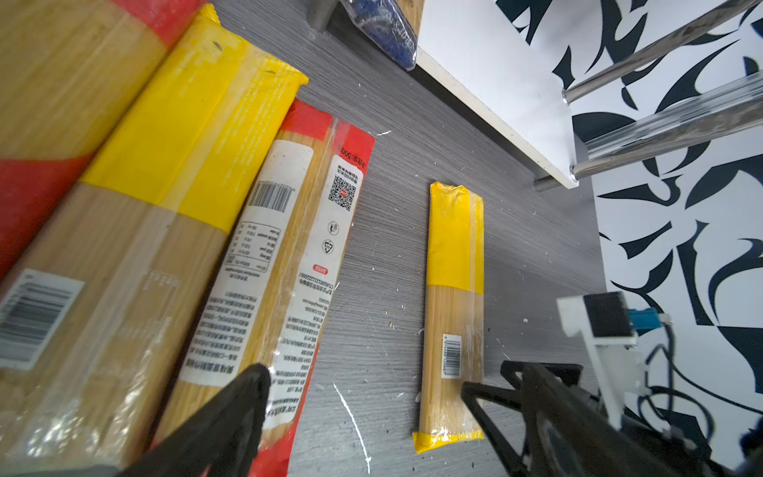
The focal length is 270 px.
Prompt: How far forward along the gripper's pointing direction does the spaghetti bag at (449, 424) sit relative to the gripper's fingertips?
Response: About 8.8 cm.

Prompt: Is the spaghetti bag at (449, 424) on the left or right of the gripper as seen in the photo?
Response: Right.

Prompt: In the wrist camera image, does the gripper need to move up or down to point straight at the spaghetti bag at (449, 424)?
Response: Down.

